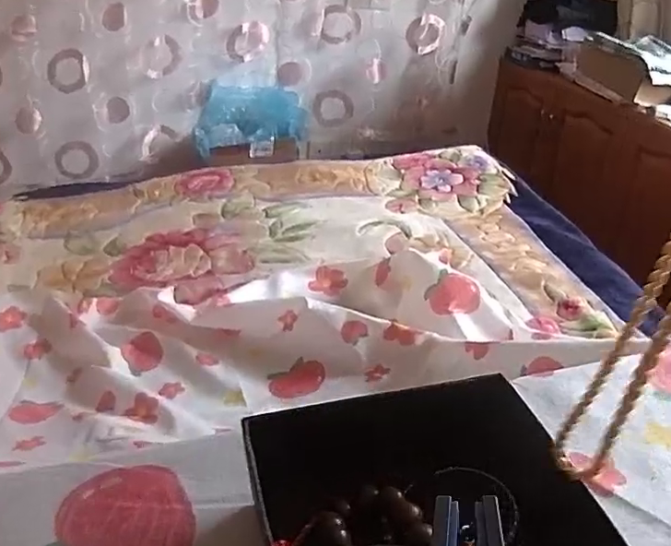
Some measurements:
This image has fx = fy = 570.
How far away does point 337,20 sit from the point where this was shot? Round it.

Approximately 189 centimeters

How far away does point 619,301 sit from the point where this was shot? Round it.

Approximately 96 centimeters

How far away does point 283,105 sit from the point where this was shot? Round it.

Approximately 193 centimeters

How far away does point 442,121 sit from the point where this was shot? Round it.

Approximately 217 centimeters

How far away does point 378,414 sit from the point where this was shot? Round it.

Approximately 25 centimeters

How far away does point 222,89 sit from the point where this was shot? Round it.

Approximately 191 centimeters

